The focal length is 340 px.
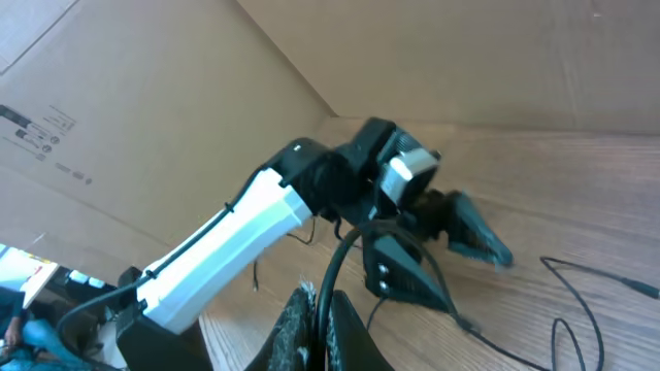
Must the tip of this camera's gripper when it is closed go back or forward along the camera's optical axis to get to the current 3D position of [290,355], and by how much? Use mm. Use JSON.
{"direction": "back", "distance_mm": 35}

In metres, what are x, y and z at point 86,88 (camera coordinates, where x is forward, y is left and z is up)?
(0.739, 0.537, 0.214)

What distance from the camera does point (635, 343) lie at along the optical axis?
38.3 cm

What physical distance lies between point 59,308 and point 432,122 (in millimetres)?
3936

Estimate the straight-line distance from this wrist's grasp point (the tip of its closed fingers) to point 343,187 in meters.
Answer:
0.266

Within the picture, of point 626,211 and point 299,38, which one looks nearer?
point 626,211

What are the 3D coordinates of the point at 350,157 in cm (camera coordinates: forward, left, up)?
(38.4, -2.6, 3.1)

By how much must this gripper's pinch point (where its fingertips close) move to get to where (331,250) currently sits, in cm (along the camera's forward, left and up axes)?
(68.2, -1.1, -12.1)

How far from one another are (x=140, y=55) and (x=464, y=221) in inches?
32.23

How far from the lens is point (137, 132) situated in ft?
2.682

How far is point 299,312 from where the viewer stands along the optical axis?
0.076 meters

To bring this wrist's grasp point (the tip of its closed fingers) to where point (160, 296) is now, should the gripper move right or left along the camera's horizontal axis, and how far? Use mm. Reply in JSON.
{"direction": "left", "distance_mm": 157}

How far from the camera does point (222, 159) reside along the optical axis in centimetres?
96.4

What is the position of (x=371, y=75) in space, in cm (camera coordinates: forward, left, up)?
(78.0, -10.4, 25.3)

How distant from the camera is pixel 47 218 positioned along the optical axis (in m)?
0.746

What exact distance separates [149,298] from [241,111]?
73.5 centimetres

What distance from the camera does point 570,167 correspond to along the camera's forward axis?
1.761 ft

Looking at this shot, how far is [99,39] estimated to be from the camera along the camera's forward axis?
739 millimetres

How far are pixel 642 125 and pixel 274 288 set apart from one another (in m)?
0.765

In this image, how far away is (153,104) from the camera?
0.827m

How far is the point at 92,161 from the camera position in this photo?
2.535 feet

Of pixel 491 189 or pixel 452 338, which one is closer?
pixel 452 338

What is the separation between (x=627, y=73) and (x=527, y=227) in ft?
0.806

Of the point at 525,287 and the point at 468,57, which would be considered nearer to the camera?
the point at 525,287

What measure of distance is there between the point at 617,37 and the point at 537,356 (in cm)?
41.3

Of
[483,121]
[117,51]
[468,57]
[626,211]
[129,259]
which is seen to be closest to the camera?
[626,211]

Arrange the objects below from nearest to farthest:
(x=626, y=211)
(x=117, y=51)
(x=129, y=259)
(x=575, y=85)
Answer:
1. (x=626, y=211)
2. (x=575, y=85)
3. (x=117, y=51)
4. (x=129, y=259)
